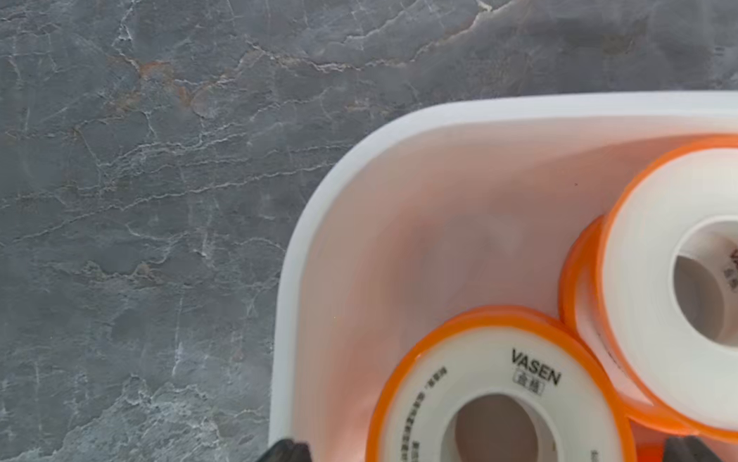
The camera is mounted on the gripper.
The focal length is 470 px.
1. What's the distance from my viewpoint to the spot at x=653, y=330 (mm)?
Approx. 110 mm.
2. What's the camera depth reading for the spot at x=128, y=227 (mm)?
Approx. 232 mm.
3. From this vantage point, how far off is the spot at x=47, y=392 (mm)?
Approx. 238 mm.
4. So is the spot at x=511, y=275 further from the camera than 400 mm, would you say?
No.
